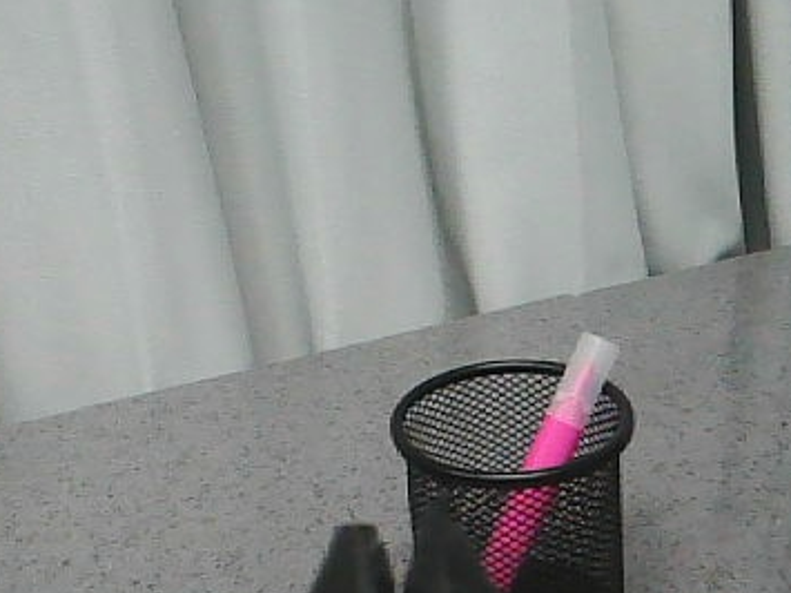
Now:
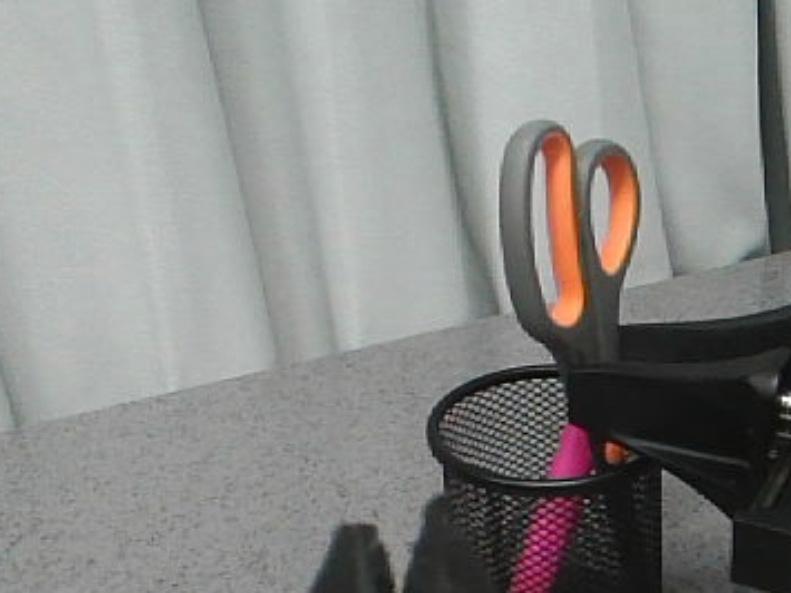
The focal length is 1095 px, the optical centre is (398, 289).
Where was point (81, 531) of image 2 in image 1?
[56, 533]
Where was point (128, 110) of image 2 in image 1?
[103, 109]
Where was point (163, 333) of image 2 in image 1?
[139, 333]
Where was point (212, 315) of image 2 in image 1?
[189, 315]
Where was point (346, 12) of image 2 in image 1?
[322, 12]
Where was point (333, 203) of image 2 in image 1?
[309, 204]
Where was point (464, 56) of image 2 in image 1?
[441, 57]
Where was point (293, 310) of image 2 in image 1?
[269, 311]
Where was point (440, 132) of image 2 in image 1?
[416, 133]
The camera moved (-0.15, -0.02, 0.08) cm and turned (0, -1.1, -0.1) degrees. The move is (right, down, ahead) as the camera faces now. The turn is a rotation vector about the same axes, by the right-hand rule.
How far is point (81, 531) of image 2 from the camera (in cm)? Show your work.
Match in image 1: (56, 533)
Lens distortion: small
Corrected for the turn = (56, 533) rotated by (0, 1.1, 0.1) degrees = (79, 531)
Shift in x = 79 - 81 = -2 px, too small to triangulate
Depth by eye: about 53.9 cm
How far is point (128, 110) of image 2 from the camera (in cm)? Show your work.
Match in image 1: (103, 109)
Lens distortion: small
Corrected for the turn = (103, 109) rotated by (0, 1.1, 0.1) degrees = (126, 109)
Shift in x = 126 - 128 = -2 px, too small to triangulate
Depth by eye: about 58.4 cm
